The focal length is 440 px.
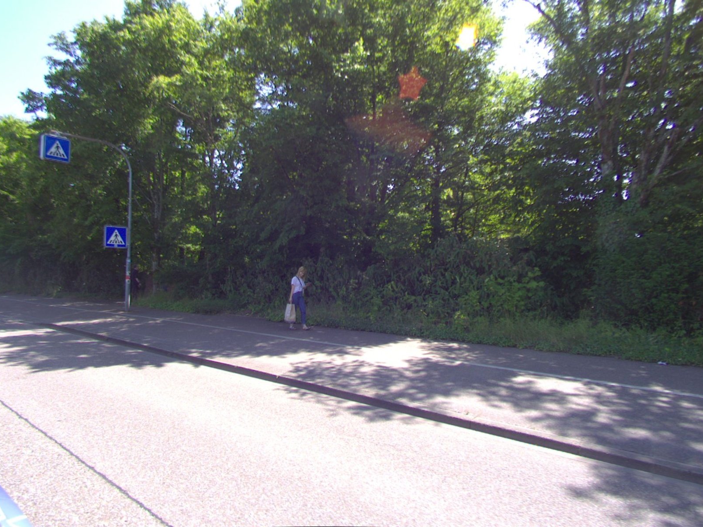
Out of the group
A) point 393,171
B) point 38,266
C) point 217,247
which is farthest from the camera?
point 38,266

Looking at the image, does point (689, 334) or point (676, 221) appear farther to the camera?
point (676, 221)

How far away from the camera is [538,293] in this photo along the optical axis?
10555mm

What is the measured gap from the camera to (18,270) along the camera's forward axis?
102ft

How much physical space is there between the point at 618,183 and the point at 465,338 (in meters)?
4.48

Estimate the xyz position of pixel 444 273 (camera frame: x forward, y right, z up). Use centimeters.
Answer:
(1141, 238, -25)

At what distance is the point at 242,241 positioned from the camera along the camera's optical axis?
16639mm

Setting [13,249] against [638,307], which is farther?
[13,249]

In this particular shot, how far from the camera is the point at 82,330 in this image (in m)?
11.8

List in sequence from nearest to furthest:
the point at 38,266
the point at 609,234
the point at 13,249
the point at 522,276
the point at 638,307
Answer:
1. the point at 638,307
2. the point at 609,234
3. the point at 522,276
4. the point at 13,249
5. the point at 38,266

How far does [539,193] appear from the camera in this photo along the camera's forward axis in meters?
11.7

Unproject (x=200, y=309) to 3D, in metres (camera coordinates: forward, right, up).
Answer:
(15.38, -5.39, -1.59)

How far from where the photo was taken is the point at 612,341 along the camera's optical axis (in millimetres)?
7961

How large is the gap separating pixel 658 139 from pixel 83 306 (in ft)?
77.0

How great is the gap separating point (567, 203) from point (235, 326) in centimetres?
940

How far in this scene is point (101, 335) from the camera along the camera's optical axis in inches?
424

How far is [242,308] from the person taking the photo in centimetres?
1499

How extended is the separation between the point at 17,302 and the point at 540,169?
27.2 metres

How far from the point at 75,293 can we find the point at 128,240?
1345cm

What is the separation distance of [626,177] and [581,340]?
4.62 m

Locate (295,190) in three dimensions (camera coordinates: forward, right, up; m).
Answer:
(14.95, -1.93, 2.42)

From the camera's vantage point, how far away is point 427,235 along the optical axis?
45.0 feet

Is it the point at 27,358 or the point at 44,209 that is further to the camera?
the point at 44,209
